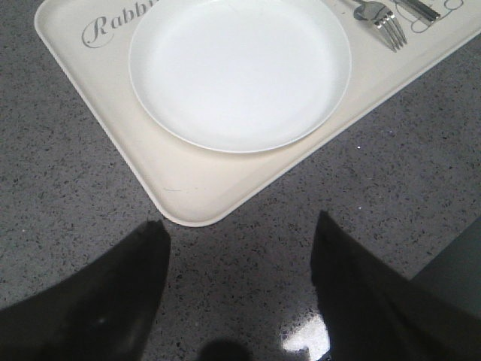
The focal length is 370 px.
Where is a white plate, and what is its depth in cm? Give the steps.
Position in the image: (236, 75)
Endpoints: (130, 76), (349, 76)
Size in pixels = 349 - 130 = 219 px
Real size ≈ 18.1 cm
Depth = focal length · real size / size in pixels = 370 · 18.1 / 219 = 30.6 cm
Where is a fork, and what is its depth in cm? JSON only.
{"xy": [373, 11], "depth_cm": 35.1}
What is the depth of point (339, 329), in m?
0.097
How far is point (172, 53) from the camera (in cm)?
33.0
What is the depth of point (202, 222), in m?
0.266
